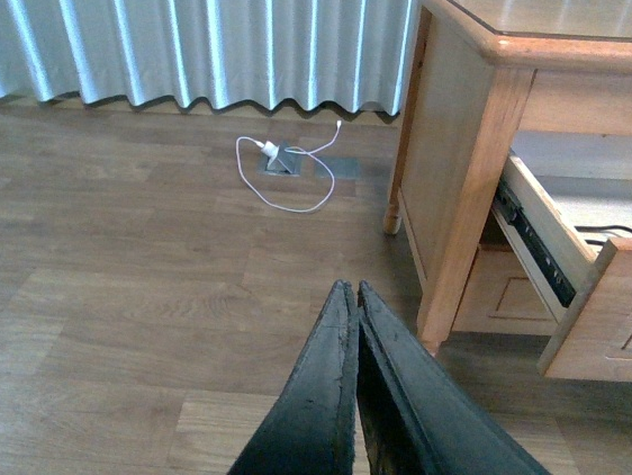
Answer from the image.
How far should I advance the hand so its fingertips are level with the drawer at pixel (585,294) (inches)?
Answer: 7.0 inches
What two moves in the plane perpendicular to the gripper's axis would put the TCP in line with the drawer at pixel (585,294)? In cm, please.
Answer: right 20.3 centimeters, then down 15.0 centimeters
